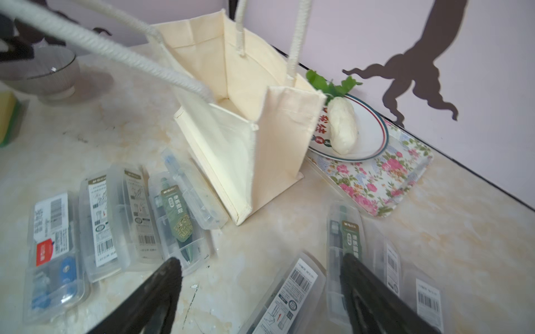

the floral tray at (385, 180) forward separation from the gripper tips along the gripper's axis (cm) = 21
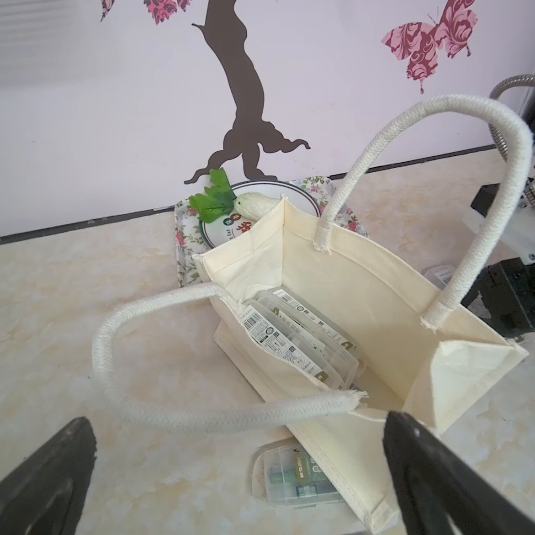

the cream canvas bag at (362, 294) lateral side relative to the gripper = right
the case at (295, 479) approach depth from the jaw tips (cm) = 10
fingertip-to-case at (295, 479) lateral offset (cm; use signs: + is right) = 6
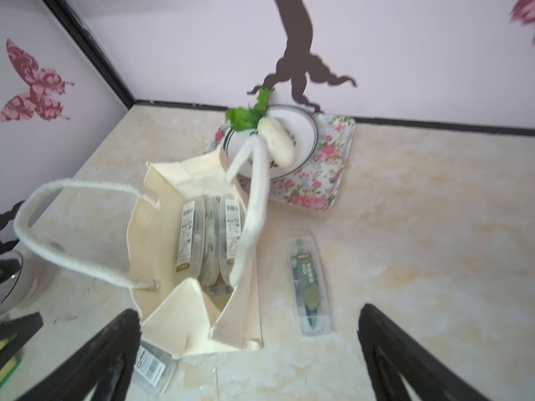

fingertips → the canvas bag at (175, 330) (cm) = 20
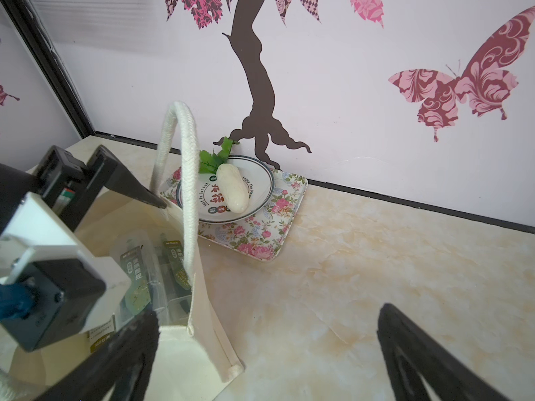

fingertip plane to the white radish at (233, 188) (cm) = 32
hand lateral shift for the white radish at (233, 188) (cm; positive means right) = -7
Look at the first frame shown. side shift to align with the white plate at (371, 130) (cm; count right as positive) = 21
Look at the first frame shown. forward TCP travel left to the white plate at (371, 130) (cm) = 28
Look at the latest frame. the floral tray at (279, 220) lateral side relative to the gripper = right
